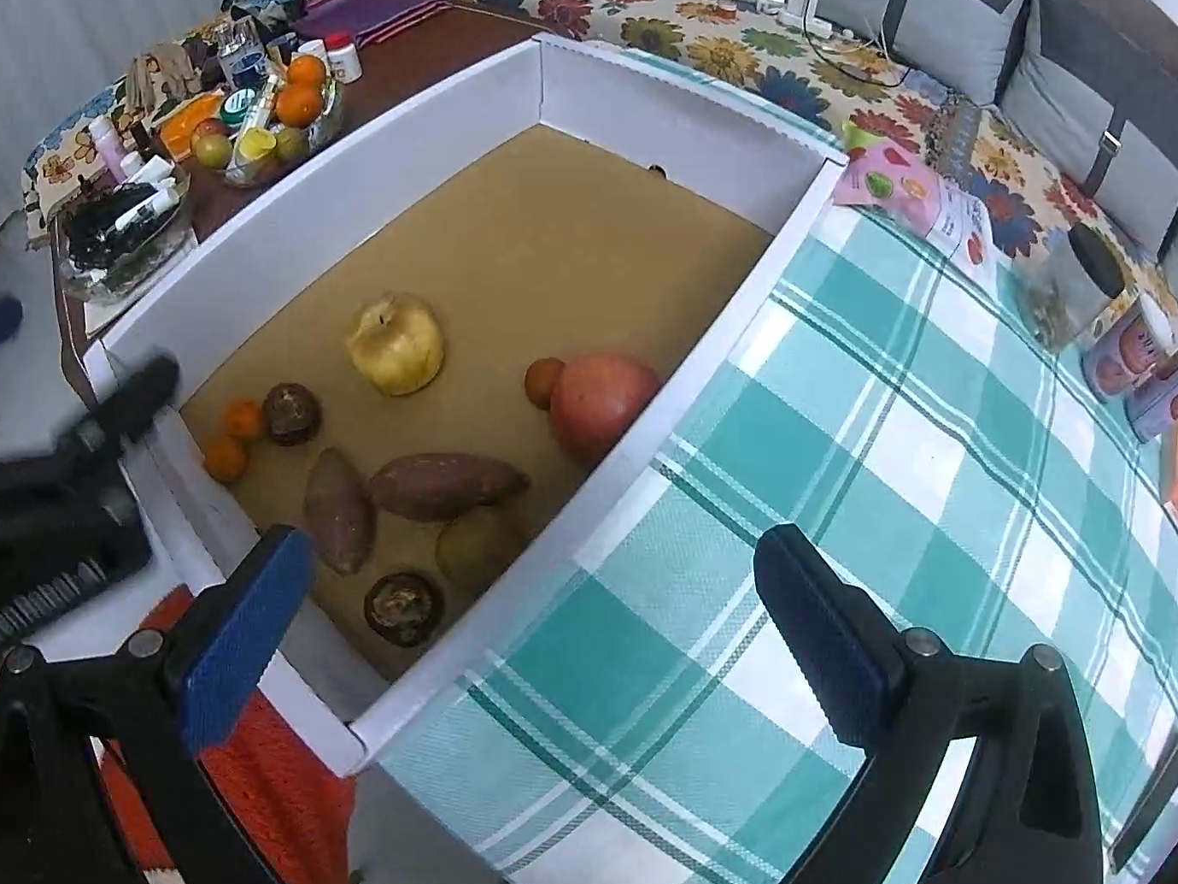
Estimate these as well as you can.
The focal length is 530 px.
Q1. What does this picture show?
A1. It shows a shallow white-sided box with fruit and vegetables in it, next to a teal and white checked cloth, with a cluttered table and a floral-covered seat with grey cushions behind.

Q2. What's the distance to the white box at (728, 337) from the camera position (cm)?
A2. Approx. 25.1 centimetres

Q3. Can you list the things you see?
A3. I can see a white-sided box, a yellow fruit, a large red round fruit, small orange fruits, purplish sweet potatoes, dark brown round items, a checked cloth, a pink package, bowls of assorted items, a floral cover and grey cushions.

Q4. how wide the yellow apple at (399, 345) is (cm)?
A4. Approx. 6.2 centimetres

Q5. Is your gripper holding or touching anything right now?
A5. No, your gripper's jaws are open with nothing between them.

